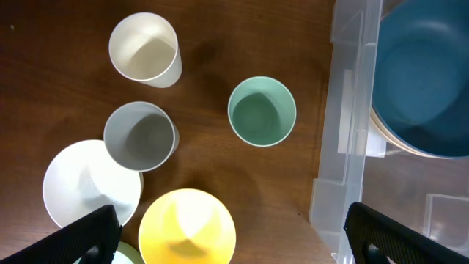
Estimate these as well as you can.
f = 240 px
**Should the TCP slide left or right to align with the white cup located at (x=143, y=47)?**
Confirmed: left.

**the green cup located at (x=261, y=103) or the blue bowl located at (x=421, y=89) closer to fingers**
That would be the green cup.

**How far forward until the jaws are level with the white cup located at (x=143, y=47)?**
26.6 centimetres along the approach axis.

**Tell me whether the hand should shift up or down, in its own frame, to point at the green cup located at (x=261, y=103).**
It's down.

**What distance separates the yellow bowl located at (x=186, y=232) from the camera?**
Around 33.6 centimetres.

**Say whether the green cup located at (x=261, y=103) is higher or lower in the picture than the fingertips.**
In the picture, the green cup located at (x=261, y=103) appears higher than the fingertips.

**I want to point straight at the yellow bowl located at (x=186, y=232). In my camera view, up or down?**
Down in the wrist-cam view.

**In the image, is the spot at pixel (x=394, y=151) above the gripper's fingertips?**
Yes.

